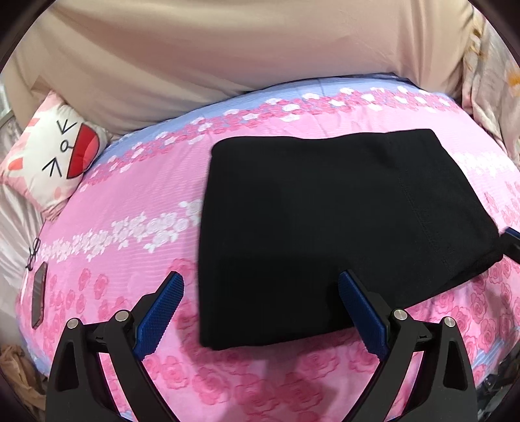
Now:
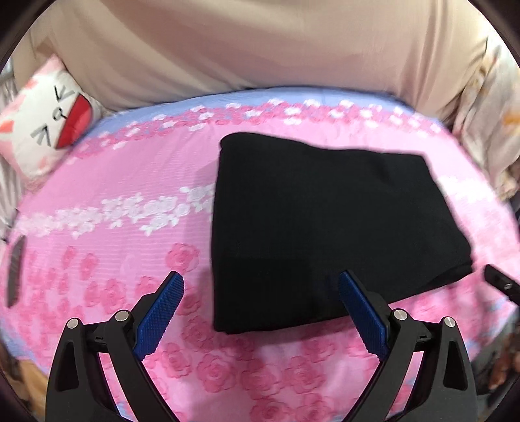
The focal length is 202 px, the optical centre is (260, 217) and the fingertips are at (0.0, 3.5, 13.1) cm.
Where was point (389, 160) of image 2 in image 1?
[390, 140]
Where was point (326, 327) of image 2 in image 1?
[327, 340]
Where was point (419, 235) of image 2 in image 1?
[431, 226]
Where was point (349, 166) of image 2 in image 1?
[345, 156]
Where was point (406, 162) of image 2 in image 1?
[409, 140]
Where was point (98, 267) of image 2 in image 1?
[108, 286]
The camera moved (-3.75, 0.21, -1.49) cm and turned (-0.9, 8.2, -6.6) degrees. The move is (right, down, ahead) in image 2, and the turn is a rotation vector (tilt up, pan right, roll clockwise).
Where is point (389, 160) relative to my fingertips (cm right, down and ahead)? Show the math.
Match in image 1: (390, 140)
Lens distortion: significant, but it mostly cancels in the depth
Corrected for the turn = (390, 140) rotated by (0.9, -8.2, 6.6) degrees = (360, 155)
Parallax in x = 360 - 389 = -29 px
Pixels from centre = 360 - 260 = 100 px
Depth = (focal length * move right - pixels from centre * move ahead) / parallax = (202 * (-3.75) - 100 * (-1.49)) / (-29) = (-757.5 - (-149)) / (-29) = -608.5 / (-29) = 21.0 cm
Right of the camera ≈ 16.4 cm
Down from the camera ≈ -7.2 cm
From the fingertips = (right, down, depth) - fingertips = (16.4, -7.2, 21.0) - (0.0, 3.5, 13.1) = (16.4, -10.7, 7.9) cm
Is that point where the fingertips would close? no
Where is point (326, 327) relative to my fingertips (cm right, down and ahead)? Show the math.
Match in image 1: (327, 340)
Lens distortion: significant, but it mostly cancels in the depth
Corrected for the turn = (327, 340) rotated by (0.9, -8.2, 6.6) degrees = (282, 337)
Parallax in x = 282 - 326 = -44 px
Pixels from centre = 282 - 260 = 22 px
Depth = (focal length * move right - pixels from centre * move ahead) / parallax = (202 * (-3.75) - 22 * (-1.49)) / (-44) = (-757.5 - (-32.78)) / (-44) = -724.72 / (-44) = 16.5 cm
Right of the camera ≈ 6.3 cm
Down from the camera ≈ 10.5 cm
From the fingertips = (right, down, depth) - fingertips = (6.3, 10.5, 16.5) - (0.0, 3.5, 13.1) = (6.3, 7.0, 3.4) cm
Is that point where the fingertips would close? no
